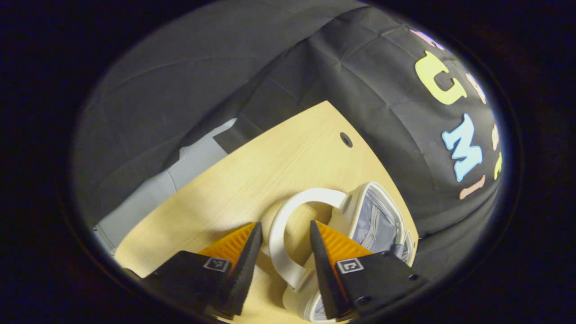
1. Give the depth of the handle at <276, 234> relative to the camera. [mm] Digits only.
137
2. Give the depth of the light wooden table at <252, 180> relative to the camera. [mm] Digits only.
208
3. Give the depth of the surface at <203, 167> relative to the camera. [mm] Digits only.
1002
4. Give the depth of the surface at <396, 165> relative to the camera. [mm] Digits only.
686
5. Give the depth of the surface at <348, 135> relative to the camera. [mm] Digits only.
486
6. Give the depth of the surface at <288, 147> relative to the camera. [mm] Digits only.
283
